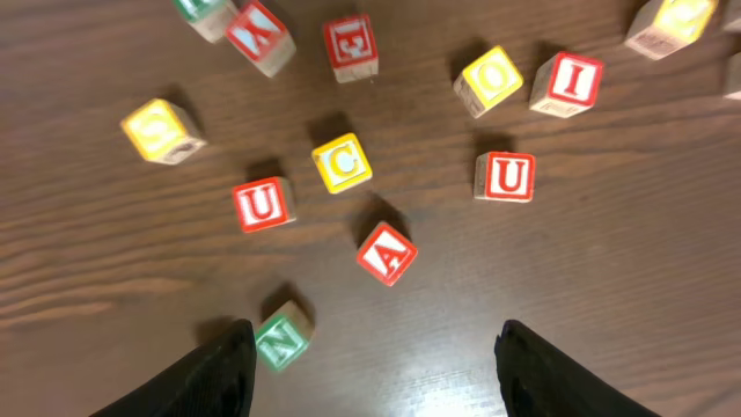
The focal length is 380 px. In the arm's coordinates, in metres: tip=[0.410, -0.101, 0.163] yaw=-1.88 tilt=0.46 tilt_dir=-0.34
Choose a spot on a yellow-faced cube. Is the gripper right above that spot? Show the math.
Yellow-faced cube: at (340, 160)
Spot straight below the gripper: (367, 262)
Error right in the picture: about -0.018 m
Error up in the picture: about 0.065 m
Picture right, in the arm's axes = (cos(yaw), sin(yaw)) = (cos(-1.88), sin(-1.88)) = (-0.304, -0.953)
Picture up, in the arm's axes = (-sin(yaw), cos(yaw)) = (0.953, -0.304)
Move = error right * picture right + error up * picture up = -0.018 * (-0.304, -0.953) + 0.065 * (0.953, -0.304) = (0.067, -0.003) m
New position = tip + move = (0.410, -0.101) + (0.067, -0.003) = (0.477, -0.104) m
Distance to move = sqrt(0.067^2 + (-0.003)^2) = 0.067 m
Lined up (within 0.02 m)? 0.067 >= 0.02, so no
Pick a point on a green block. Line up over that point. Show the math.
Green block: at (281, 342)
Spot straight below the gripper: (367, 262)
Error right in the picture: about -0.053 m
Error up in the picture: about -0.053 m
Picture right, in the arm's axes = (cos(yaw), sin(yaw)) = (cos(-1.88), sin(-1.88)) = (-0.304, -0.953)
Picture up, in the arm's axes = (-sin(yaw), cos(yaw)) = (0.953, -0.304)
Move = error right * picture right + error up * picture up = -0.053 * (-0.304, -0.953) + (-0.053) * (0.953, -0.304) = (-0.034, 0.067) m
New position = tip + move = (0.410, -0.101) + (-0.034, 0.067) = (0.376, -0.034) m
Distance to move = sqrt((-0.034)^2 + 0.067^2) = 0.075 m
Already lined up (within 0.02 m)? 0.075 >= 0.02, so no
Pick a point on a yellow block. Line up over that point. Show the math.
Yellow block: at (492, 75)
Spot straight below the gripper: (367, 262)
Error right in the picture: about 0.077 m
Error up in the picture: about 0.119 m
Picture right, in the arm's axes = (cos(yaw), sin(yaw)) = (cos(-1.88), sin(-1.88)) = (-0.304, -0.953)
Picture up, in the arm's axes = (-sin(yaw), cos(yaw)) = (0.953, -0.304)
Move = error right * picture right + error up * picture up = 0.077 * (-0.304, -0.953) + 0.119 * (0.953, -0.304) = (0.090, -0.110) m
New position = tip + move = (0.410, -0.101) + (0.090, -0.110) = (0.500, -0.211) m
Distance to move = sqrt(0.090^2 + (-0.110)^2) = 0.142 m
Already lined up (within 0.02 m)? 0.142 >= 0.02, so no
